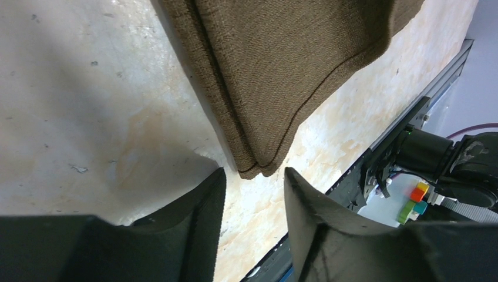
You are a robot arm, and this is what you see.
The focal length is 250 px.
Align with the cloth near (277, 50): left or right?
Right
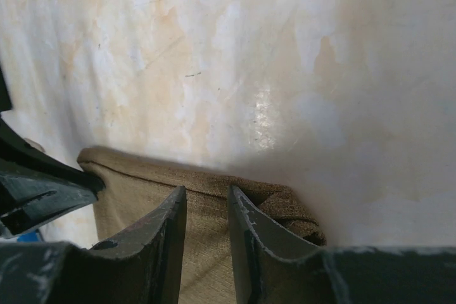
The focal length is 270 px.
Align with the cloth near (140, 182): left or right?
Left
